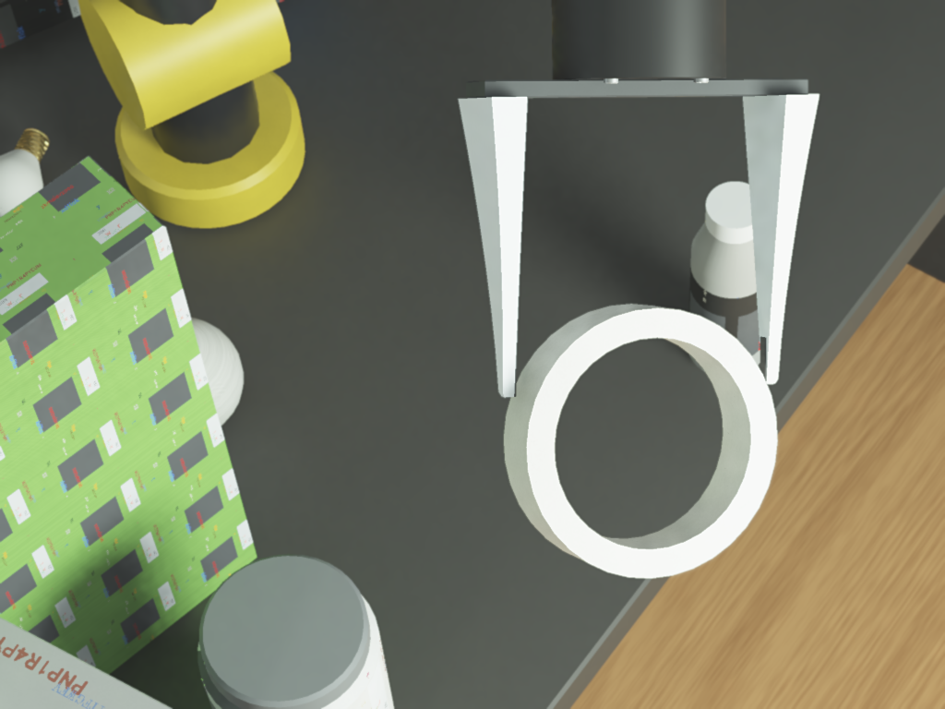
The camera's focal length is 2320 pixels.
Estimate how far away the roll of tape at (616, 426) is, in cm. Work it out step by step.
Physical size ≈ 9.9 cm
Endpoints: (518, 381), (763, 494)
Size in the image = √((763 - 518)² + (494 - 381)²) = 270 px
Depth = focal length · physical size / size in the image = 2320 · 9.9 / 270 = 85.1 cm
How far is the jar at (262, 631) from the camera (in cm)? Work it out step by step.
Physical size ≈ 8.1 cm
Endpoints: (199, 631), (377, 631)
Size in the image = 377 - 199 = 178 px
Depth = focal length · physical size / size in the image = 2320 · 8.1 / 178 = 105.6 cm
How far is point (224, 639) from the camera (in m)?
1.038
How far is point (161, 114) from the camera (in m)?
1.265
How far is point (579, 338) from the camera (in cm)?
80.9
